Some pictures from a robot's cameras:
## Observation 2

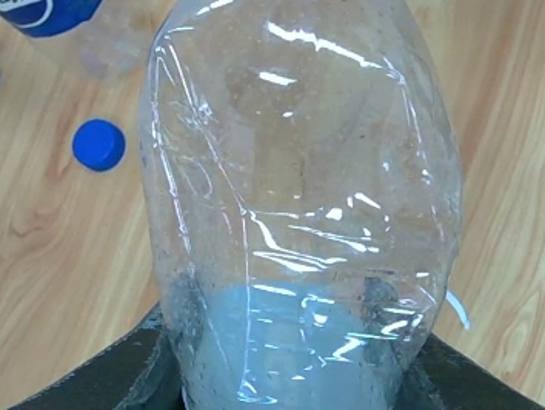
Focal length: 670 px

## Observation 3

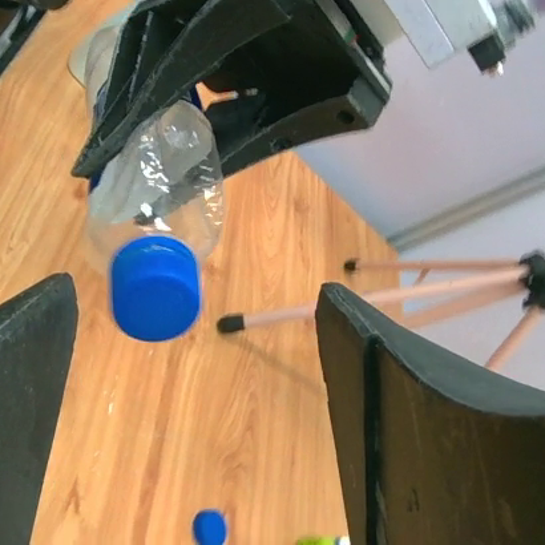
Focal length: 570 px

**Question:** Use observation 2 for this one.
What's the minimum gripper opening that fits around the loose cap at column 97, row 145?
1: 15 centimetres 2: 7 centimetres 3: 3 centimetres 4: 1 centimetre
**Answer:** 3: 3 centimetres

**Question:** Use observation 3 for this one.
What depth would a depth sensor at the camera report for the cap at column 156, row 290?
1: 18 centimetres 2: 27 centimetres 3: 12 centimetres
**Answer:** 1: 18 centimetres

